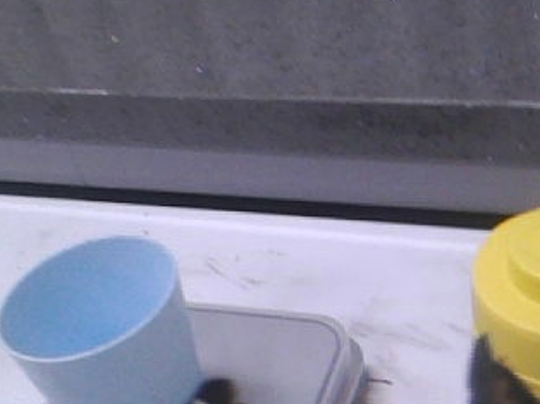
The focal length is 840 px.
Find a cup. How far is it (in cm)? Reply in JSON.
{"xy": [95, 322], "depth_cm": 38.2}
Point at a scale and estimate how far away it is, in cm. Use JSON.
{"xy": [294, 368], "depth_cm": 41.1}
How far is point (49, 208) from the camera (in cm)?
65.0
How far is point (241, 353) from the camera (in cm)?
42.5
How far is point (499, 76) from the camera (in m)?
0.50
